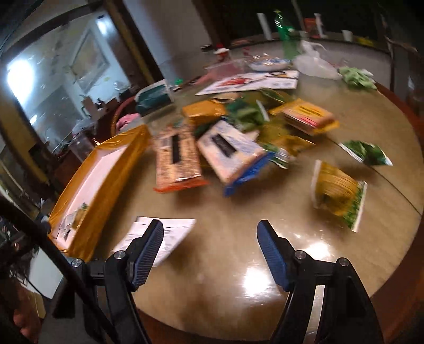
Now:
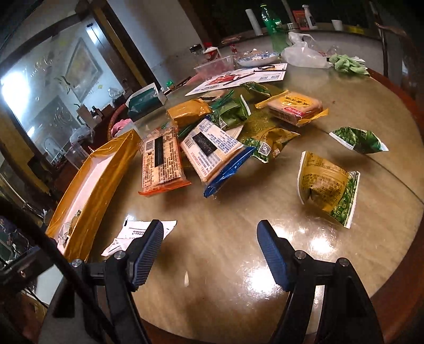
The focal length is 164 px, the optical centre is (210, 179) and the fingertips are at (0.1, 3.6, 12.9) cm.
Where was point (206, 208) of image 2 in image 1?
[222, 208]
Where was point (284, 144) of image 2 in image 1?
[299, 151]
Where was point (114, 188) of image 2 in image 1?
[124, 183]
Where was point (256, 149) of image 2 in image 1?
[274, 154]
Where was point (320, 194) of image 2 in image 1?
[333, 200]
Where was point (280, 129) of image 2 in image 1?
[296, 137]
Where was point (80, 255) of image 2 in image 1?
[85, 250]
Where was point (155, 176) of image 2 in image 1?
[172, 173]
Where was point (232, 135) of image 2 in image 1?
[250, 139]
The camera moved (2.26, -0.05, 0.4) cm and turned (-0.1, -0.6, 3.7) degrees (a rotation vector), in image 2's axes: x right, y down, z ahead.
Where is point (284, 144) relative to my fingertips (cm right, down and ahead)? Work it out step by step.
In image 1: (299, 151)
Lens distortion: too large to triangulate
Estimated depth: about 16.5 cm
Right of the camera: about 8.2 cm
Down from the camera: about -3.9 cm
From the fingertips = (right, down, depth) - fingertips = (8.2, -3.9, 16.5) - (0.1, 3.6, 12.9) = (8.1, -7.5, 3.6) cm
If I closed now, would that point be between the fingertips? no
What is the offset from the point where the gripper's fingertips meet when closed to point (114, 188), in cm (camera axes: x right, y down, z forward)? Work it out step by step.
In image 1: (124, 183)
Lens distortion: too large to triangulate
Estimated depth: about 26.0 cm
Right of the camera: about -17.3 cm
Down from the camera: about 1.7 cm
From the fingertips = (right, down, depth) - fingertips = (-17.3, 1.7, 26.0) - (0.1, 3.6, 12.9) = (-17.4, -1.9, 13.1) cm
If I closed now, would that point be between the fingertips? no
